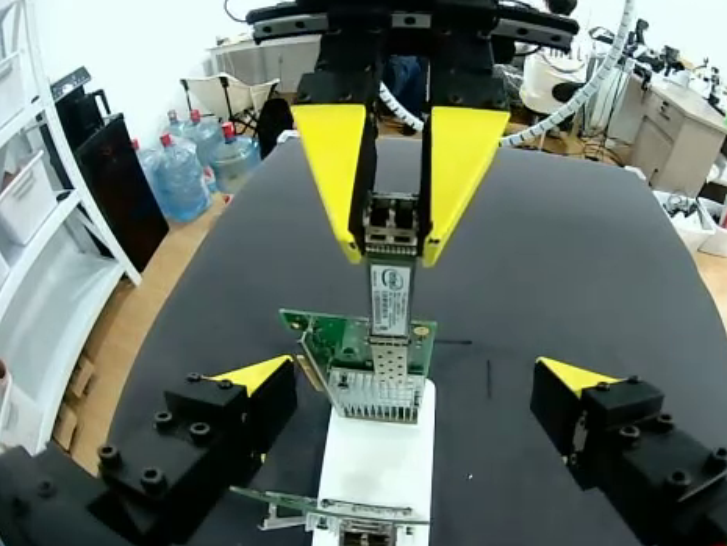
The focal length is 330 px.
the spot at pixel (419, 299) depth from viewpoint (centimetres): 31.7
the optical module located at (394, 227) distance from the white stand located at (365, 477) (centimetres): 20.5
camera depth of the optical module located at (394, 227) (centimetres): 8.4
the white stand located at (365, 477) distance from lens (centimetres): 20.8
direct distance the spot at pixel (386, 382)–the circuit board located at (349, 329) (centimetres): 4.6
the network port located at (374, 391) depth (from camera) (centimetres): 18.3
